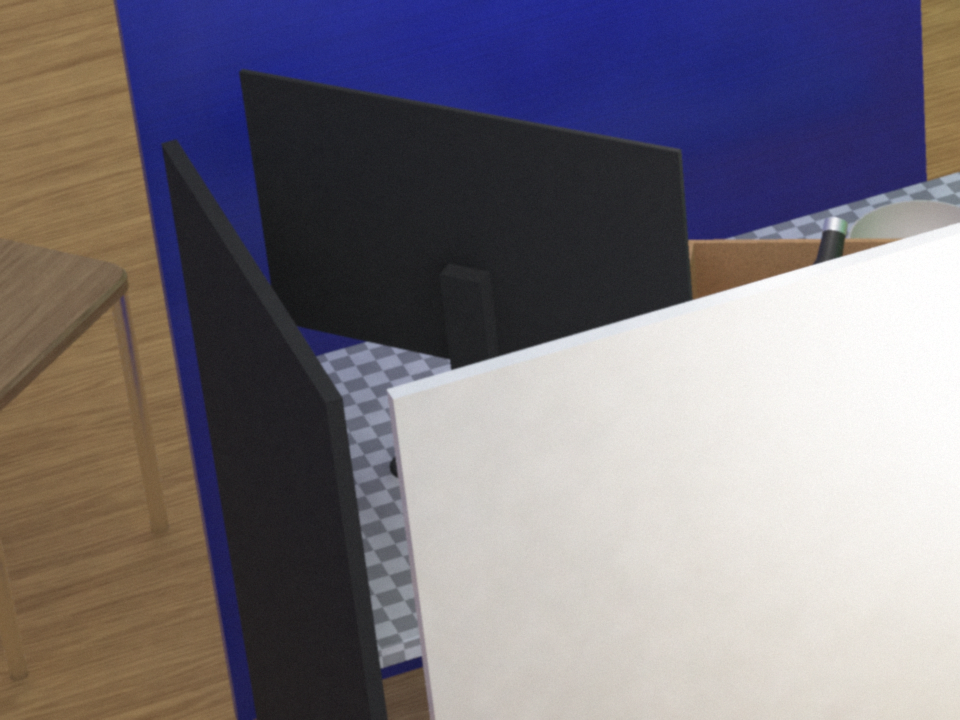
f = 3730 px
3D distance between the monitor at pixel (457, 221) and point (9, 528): 1.53 m.
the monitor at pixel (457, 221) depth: 4.42 m.
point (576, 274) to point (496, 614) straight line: 0.56 m.
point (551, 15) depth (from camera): 4.86 m.
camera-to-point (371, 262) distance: 4.52 m.
